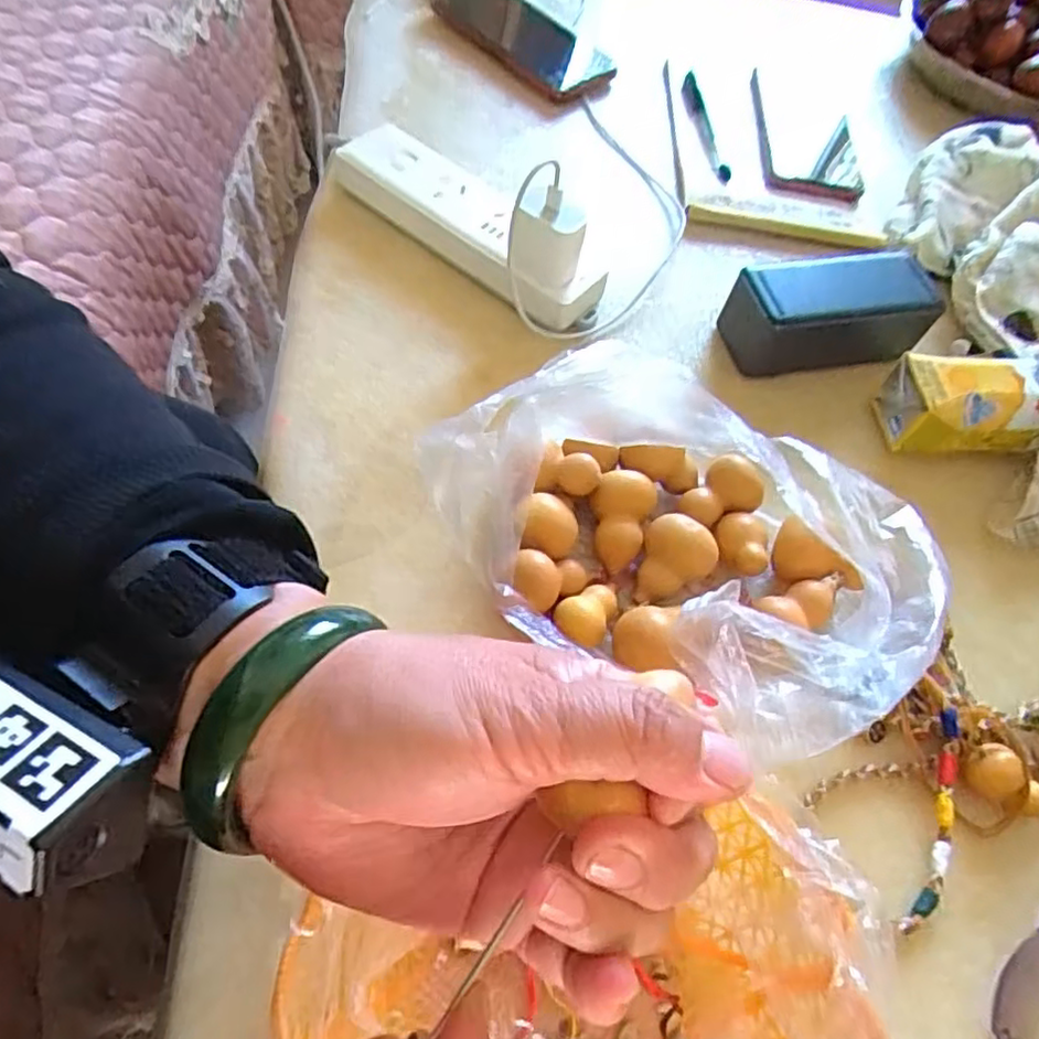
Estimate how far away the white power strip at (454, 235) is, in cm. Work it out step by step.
Opposite edges: (350, 139), (594, 313)
True size parallel to the image plane ≈ 20.0 cm
Size in the image = √((594 - 350)² + (313 - 139)²) = 300 px
Focal length ≈ 730 px
Depth = focal length × true size / size in the image = 730 × 20.0 / 300 = 48.7 cm
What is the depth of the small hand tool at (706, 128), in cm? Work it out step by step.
Opposite edges: (684, 75), (725, 185)
True size parallel to the image plane ≈ 9.7 cm
Size in the image = √((725 - 684)² + (185 - 75)²) = 117 px
Depth = focal length × true size / size in the image = 730 × 9.7 / 117 = 60.5 cm
